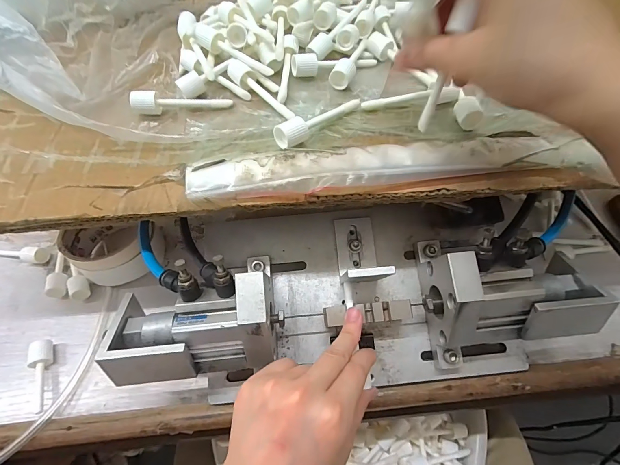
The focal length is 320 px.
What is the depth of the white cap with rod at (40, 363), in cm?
29.2
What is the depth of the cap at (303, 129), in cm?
25.1
